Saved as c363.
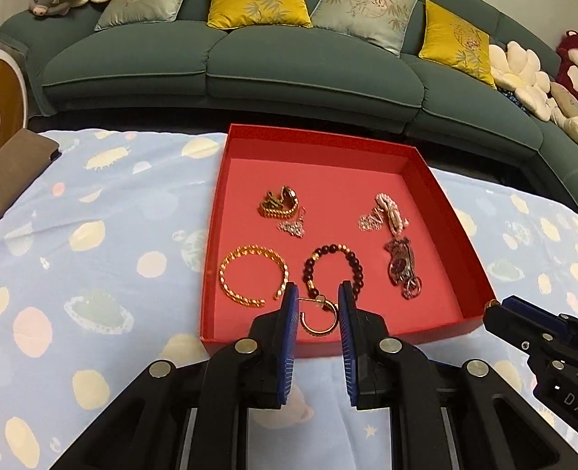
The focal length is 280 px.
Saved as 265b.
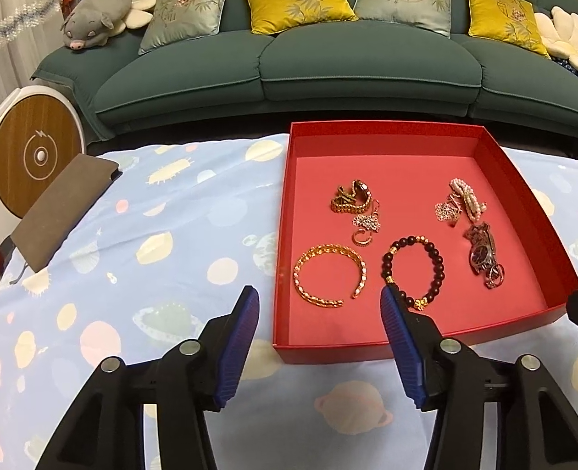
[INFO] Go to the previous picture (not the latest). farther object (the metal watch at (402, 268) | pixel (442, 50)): pixel (442, 50)
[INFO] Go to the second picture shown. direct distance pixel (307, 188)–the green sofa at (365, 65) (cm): 61.8
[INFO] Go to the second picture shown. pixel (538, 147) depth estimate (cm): 87.4
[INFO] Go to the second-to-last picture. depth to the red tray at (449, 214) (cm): 27.1
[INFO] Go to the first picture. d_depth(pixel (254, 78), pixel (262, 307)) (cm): 51.3
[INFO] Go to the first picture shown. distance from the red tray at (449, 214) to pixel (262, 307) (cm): 21.4
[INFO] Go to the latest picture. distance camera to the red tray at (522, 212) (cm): 21.5
